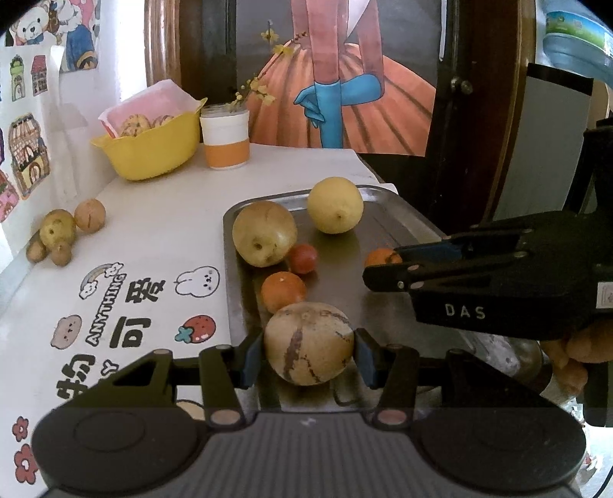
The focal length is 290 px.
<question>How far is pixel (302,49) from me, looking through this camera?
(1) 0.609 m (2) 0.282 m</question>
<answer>(1) 0.609 m</answer>
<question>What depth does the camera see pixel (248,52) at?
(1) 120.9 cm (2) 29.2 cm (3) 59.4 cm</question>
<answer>(3) 59.4 cm</answer>
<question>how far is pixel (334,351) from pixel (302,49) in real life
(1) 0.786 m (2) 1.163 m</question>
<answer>(1) 0.786 m</answer>
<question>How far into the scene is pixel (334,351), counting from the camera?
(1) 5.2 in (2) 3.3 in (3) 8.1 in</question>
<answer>(1) 5.2 in</answer>
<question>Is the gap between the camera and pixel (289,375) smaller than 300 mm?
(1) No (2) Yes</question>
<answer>(2) Yes</answer>
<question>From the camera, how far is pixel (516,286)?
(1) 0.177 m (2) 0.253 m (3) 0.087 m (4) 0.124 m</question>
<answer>(3) 0.087 m</answer>
